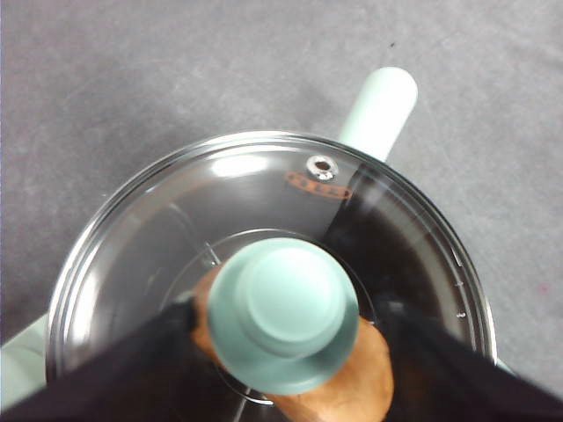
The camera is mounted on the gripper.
If this photo were mirrored horizontally, would the potato appear to the left or right of the lid?
left
Would the potato have to shift right in the image to move horizontally toward the lid?
no
If the picture loses rows of pixels from its bottom, does the lid outlast the potato?
yes
